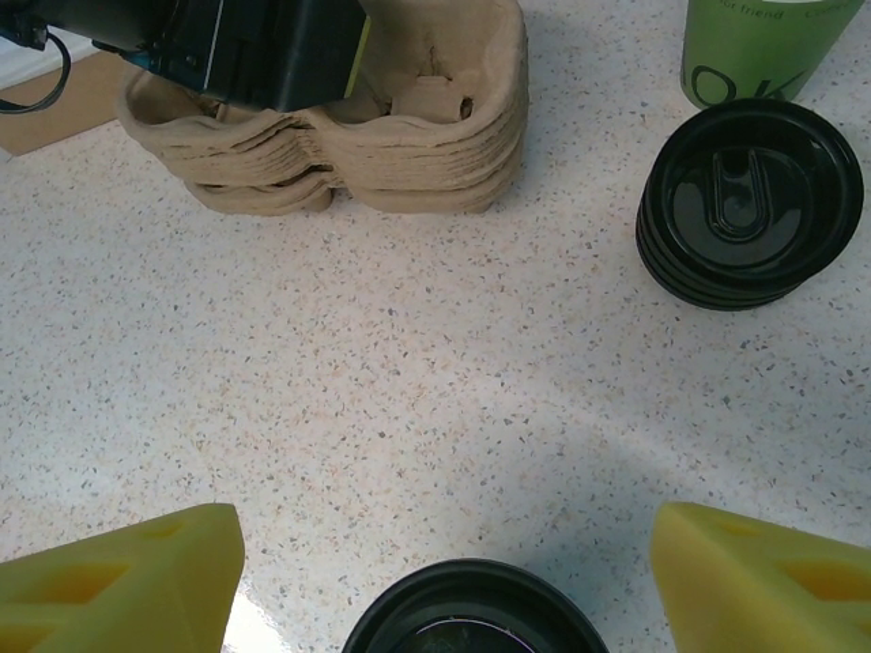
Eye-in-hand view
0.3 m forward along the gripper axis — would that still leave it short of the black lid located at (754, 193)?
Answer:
No.
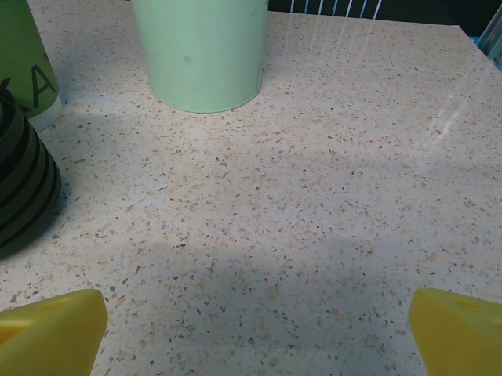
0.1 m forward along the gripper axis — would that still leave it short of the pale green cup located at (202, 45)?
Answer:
Yes.
